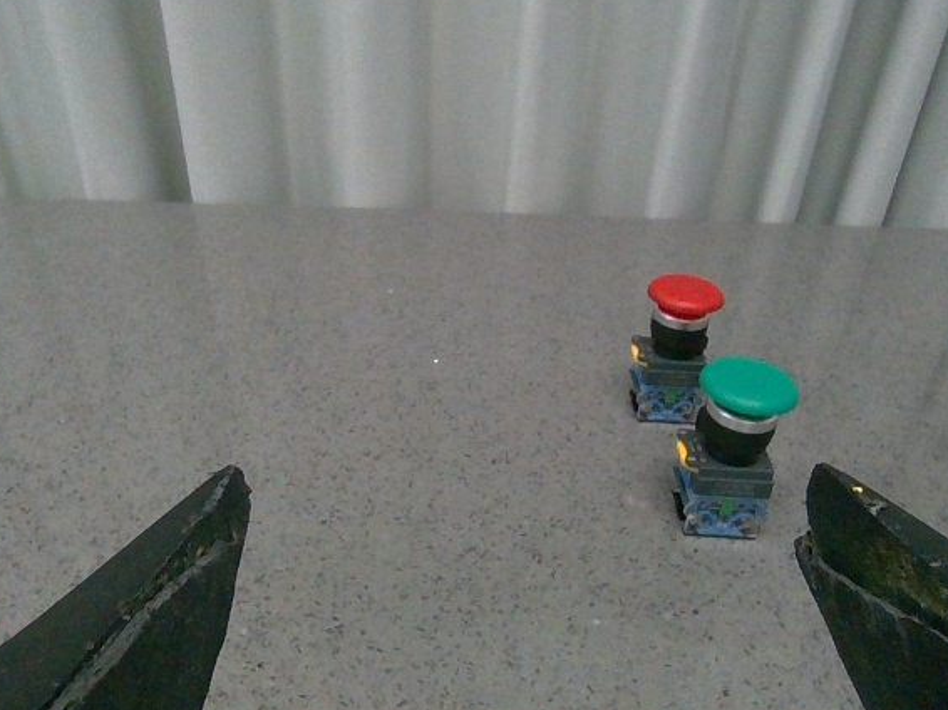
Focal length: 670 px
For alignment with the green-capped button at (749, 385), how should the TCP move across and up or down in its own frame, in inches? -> 4.3 in right, 3.2 in down
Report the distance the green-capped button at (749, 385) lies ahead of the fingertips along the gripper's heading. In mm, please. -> 145 mm
